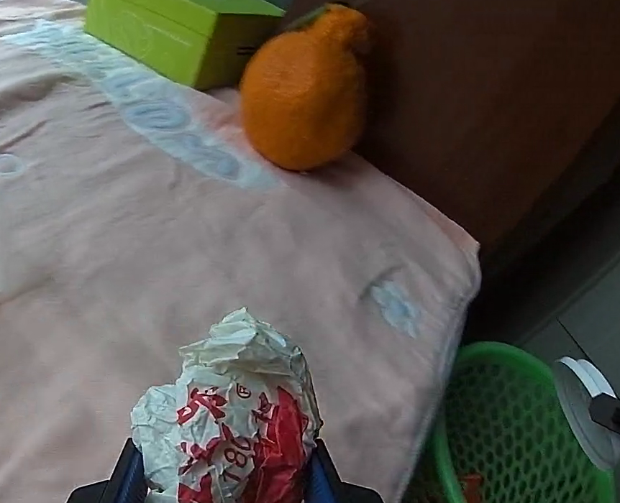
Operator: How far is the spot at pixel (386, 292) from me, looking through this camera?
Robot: 0.314 m
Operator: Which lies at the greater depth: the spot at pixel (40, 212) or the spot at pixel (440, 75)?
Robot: the spot at pixel (440, 75)
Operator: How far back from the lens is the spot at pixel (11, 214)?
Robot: 0.215 m
